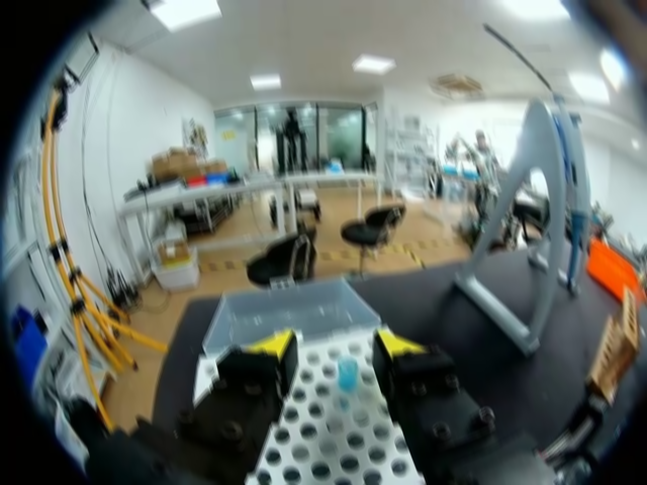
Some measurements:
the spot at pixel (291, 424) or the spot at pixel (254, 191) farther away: The spot at pixel (254, 191)
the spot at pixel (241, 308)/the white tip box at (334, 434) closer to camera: The white tip box at (334, 434)
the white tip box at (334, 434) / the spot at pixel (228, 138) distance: 6.04 meters
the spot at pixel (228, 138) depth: 4.51 meters
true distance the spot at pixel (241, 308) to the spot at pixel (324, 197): 4.17 meters
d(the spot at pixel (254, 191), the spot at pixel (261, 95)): 4.54 meters
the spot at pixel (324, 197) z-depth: 4.22 meters
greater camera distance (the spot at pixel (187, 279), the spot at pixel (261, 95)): The spot at pixel (261, 95)
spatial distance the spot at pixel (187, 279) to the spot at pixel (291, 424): 1.80 meters
